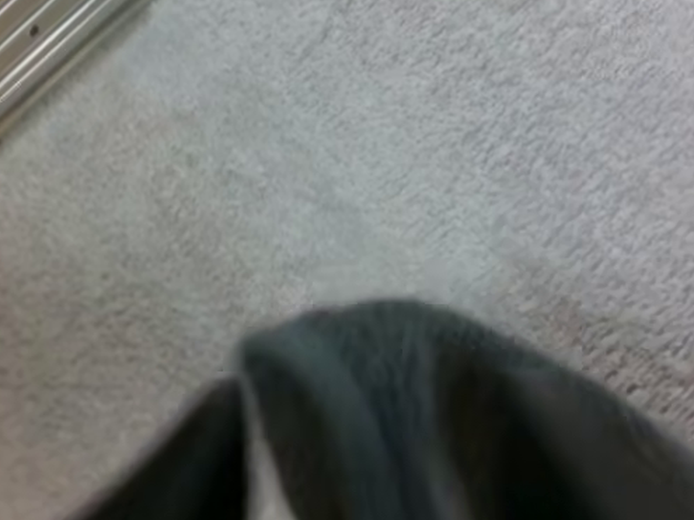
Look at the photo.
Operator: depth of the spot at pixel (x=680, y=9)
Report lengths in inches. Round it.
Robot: 12 inches
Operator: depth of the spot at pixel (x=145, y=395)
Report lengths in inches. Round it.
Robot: 13 inches
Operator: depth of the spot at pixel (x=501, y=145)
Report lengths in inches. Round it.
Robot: 12 inches
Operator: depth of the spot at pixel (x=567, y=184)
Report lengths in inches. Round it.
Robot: 12 inches
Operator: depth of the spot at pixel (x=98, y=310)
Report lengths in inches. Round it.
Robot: 14 inches
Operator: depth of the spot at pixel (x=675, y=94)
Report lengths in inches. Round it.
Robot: 12 inches
